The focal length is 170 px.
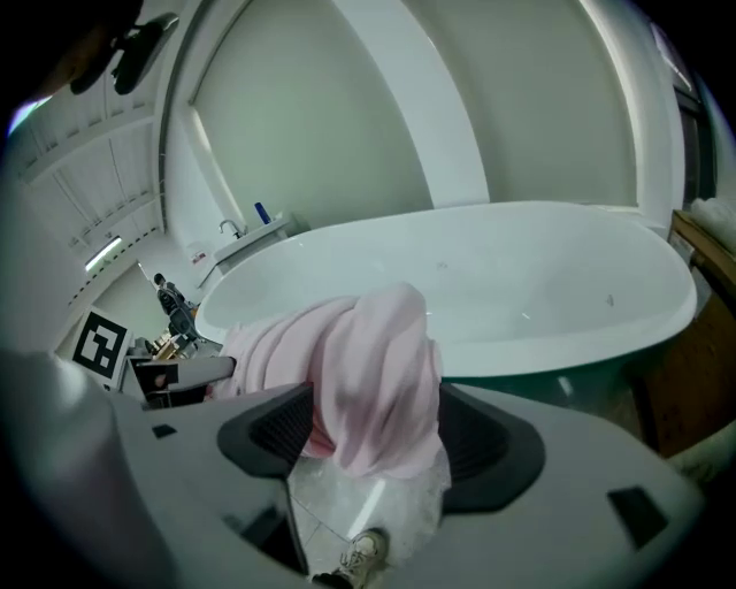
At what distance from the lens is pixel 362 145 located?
64.2cm

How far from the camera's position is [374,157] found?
0.662 meters

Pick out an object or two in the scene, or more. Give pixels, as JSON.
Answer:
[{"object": "cloth", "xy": [368, 381]}]

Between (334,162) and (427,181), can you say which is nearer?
(427,181)

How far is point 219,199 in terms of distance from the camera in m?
1.122

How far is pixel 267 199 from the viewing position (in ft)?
3.501

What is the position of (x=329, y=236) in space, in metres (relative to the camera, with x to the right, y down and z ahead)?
(-0.193, -0.311, 0.796)

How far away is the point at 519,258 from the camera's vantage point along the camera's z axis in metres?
0.508

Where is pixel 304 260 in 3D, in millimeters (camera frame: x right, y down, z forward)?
(-323, -200, 818)

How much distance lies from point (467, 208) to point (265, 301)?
859 mm

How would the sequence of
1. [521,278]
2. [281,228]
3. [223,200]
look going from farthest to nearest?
[223,200]
[281,228]
[521,278]

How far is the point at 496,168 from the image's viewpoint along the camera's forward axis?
1.693ft

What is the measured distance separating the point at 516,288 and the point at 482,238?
227 mm

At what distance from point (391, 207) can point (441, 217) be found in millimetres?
304

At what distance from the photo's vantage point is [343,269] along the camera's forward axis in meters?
0.828

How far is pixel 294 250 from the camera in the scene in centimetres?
79.8

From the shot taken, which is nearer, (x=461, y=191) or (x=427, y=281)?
(x=461, y=191)

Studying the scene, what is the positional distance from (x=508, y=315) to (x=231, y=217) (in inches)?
80.96
